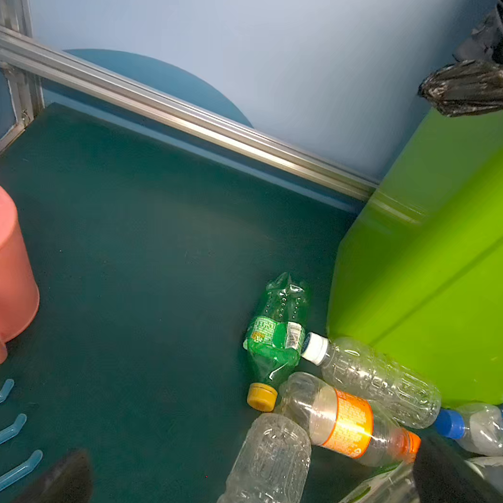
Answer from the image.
- Suppose I rotate this shot 90° clockwise to make it portrait. Will the blue-capped bottle at (490,431) sit lower or higher in the frame than the crushed green bottle at (274,337)?
- lower
- If this photo were flipped left-to-right, would the crushed green bottle at (274,337) be to the right or left of the blue-capped bottle at (490,431)?
- right
